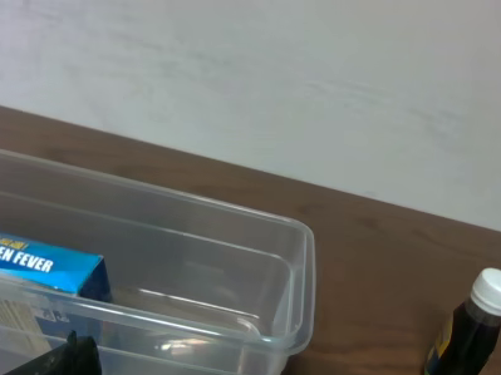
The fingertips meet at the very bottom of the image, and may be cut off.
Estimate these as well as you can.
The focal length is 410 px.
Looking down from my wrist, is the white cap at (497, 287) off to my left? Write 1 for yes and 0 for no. 0
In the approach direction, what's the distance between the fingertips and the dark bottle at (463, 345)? 16.1 cm.
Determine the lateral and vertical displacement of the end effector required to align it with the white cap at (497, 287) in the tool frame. Right: 13.4 cm; down: 8.4 cm.
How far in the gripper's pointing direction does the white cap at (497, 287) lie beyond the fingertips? 16.4 cm.
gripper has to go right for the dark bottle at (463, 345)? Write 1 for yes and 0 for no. 1
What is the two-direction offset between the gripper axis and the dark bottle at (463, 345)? Right: 11.8 cm; down: 13.2 cm.
